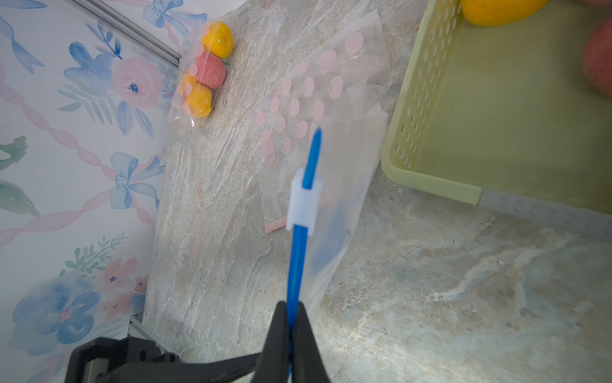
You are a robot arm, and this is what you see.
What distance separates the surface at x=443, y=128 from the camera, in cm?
approximately 22.3 centimeters

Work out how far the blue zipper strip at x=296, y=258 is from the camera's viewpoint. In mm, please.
approximately 85 millimeters

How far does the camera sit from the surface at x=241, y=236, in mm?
approximately 378 millimeters

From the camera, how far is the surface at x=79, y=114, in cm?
approximately 52.5 centimeters

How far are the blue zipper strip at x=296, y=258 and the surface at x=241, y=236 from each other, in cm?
approximately 31.1 centimeters

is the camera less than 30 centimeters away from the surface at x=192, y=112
no

